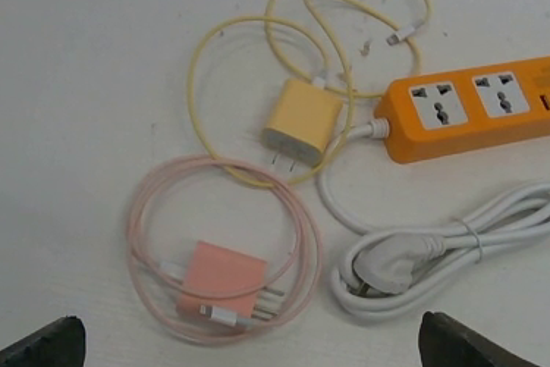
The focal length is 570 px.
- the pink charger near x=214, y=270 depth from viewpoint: 0.32 m
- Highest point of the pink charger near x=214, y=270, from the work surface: 0.03 m
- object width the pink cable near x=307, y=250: 0.12 m
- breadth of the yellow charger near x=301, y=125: 0.04 m
